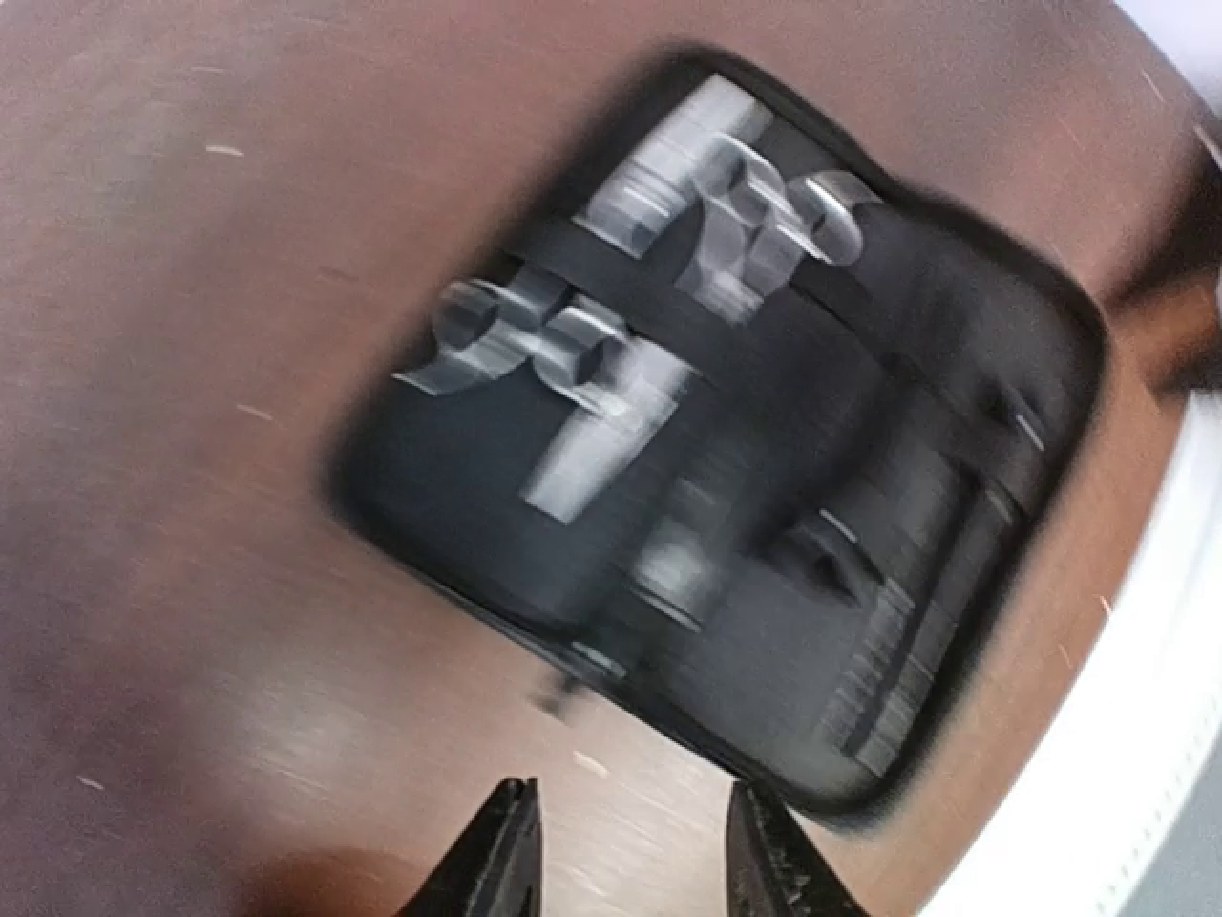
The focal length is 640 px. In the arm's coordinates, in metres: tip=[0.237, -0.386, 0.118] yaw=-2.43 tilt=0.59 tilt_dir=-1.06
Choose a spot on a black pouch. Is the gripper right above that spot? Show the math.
Black pouch: pixel (732, 434)
Where the gripper would land: (590, 695)
Error right in the picture ≈ 0.044 m
Error up in the picture ≈ 0.083 m
Picture right, in the arm's axes = (cos(yaw), sin(yaw)) = (cos(-2.43), sin(-2.43)) = (-0.757, -0.653)
Picture up, in the arm's axes = (-sin(yaw), cos(yaw)) = (0.653, -0.757)
Move = error right × picture right + error up × picture up = 0.044 × (-0.757, -0.653) + 0.083 × (0.653, -0.757) = (0.021, -0.092) m
New position = tip + move = (0.237, -0.386) + (0.021, -0.092) = (0.258, -0.478) m
Distance to move = √(0.021² + (-0.092)²) = 0.094 m
Lined up (within 0.02 m)? 0.094 ≥ 0.02, so no
